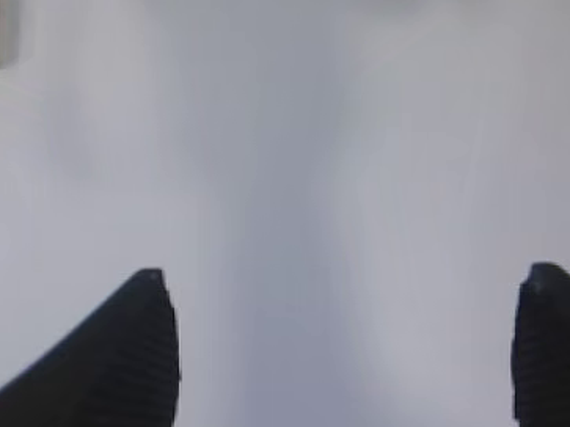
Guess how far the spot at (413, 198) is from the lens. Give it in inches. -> 12.2 inches
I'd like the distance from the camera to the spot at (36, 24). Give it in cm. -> 31.4 centimeters
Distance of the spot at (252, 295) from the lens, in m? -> 0.323 meters
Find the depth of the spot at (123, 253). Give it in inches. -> 12.8 inches
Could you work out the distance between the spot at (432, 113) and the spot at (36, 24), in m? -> 0.164 meters
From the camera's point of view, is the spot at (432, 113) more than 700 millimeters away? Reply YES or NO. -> NO
